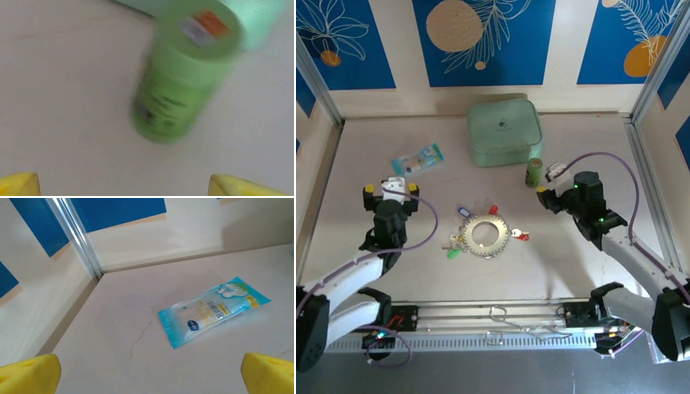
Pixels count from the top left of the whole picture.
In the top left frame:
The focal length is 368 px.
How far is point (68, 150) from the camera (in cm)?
26.2
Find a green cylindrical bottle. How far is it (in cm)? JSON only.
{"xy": [183, 70], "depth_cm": 19.7}
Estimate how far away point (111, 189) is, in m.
0.25
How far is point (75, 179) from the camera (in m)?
0.25
